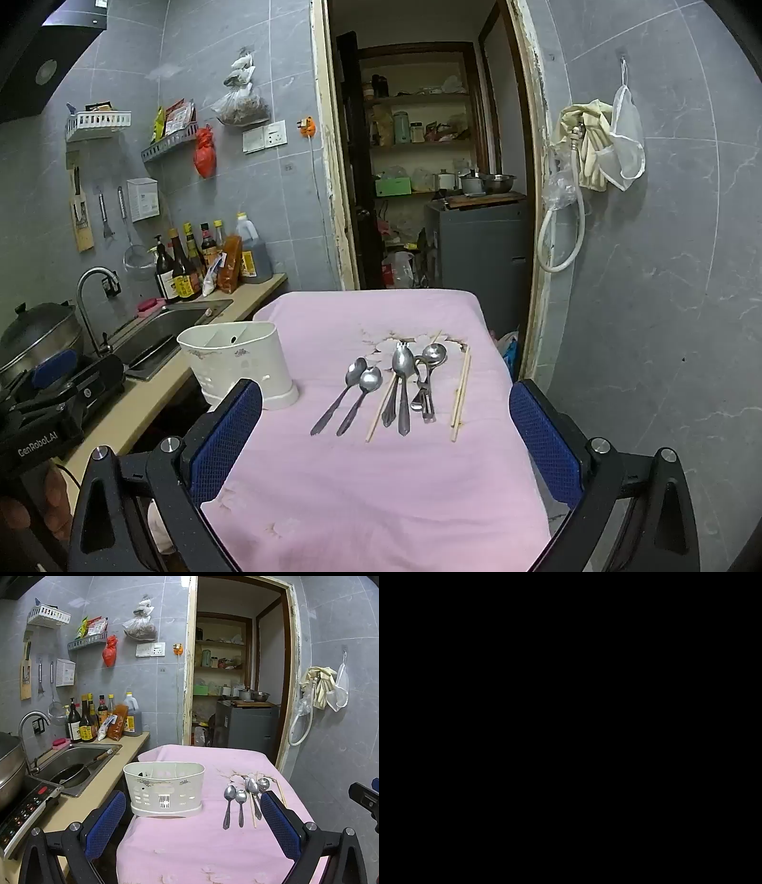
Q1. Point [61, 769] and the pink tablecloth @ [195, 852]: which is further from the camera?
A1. point [61, 769]

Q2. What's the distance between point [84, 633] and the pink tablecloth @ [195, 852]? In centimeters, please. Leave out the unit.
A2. 117.8

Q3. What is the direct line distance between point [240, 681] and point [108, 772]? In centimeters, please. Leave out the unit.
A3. 213.8

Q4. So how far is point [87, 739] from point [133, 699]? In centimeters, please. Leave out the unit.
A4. 34.5

